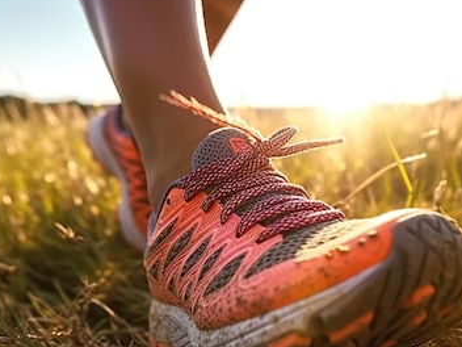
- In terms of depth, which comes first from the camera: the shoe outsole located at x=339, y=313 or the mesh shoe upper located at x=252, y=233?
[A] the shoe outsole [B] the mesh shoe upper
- A
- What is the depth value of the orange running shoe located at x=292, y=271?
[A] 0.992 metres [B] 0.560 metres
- B
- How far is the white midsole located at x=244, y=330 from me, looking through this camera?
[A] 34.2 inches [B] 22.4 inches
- B
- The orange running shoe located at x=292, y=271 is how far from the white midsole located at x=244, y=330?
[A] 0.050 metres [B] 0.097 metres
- A
